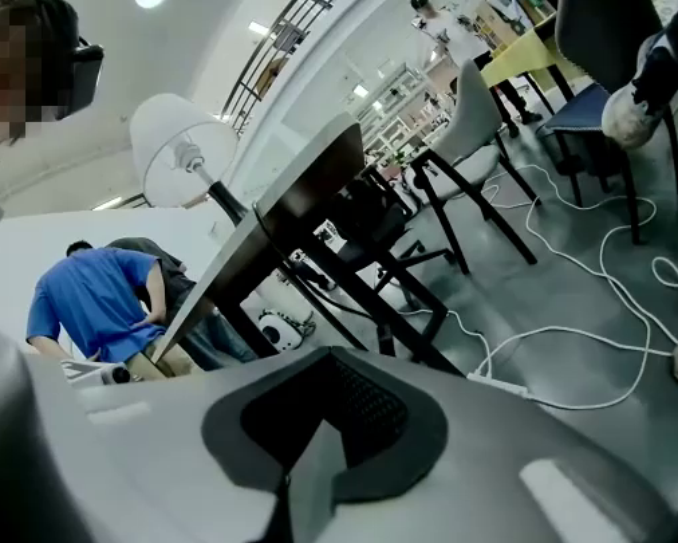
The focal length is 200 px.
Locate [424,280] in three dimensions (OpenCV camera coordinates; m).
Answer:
(0.530, 0.065, 1.216)

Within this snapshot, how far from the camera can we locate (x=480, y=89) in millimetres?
448

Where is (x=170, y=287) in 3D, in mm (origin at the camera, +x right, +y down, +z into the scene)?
(-907, 108, 916)

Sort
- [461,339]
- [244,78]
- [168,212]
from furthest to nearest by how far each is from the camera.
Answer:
1. [244,78]
2. [168,212]
3. [461,339]

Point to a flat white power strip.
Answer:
(499, 384)

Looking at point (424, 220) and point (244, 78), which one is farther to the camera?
point (244, 78)

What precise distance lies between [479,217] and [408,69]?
2692 millimetres

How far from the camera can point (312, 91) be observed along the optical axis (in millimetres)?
2592

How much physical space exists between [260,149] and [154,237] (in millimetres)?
2404

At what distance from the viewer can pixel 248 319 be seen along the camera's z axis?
0.519m

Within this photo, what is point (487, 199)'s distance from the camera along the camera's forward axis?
1220 mm

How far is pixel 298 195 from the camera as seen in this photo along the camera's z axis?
228 mm

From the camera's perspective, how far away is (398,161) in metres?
3.027

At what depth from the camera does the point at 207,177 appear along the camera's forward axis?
321 millimetres

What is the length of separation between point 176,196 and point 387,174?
11.556ft

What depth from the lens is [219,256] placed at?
225 millimetres

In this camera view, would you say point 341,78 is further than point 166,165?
Yes

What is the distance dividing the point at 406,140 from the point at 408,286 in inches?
110.38
